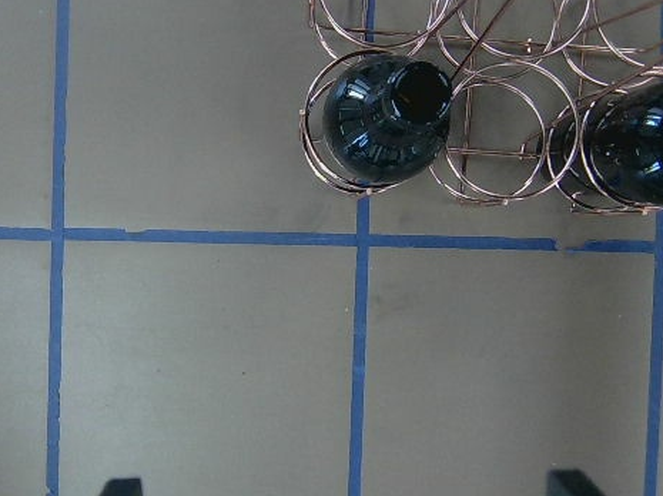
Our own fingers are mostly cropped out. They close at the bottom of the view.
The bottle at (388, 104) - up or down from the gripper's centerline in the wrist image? up
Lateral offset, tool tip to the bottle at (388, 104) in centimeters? right: 2.8 cm
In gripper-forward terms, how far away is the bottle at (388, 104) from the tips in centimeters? 12.5 cm
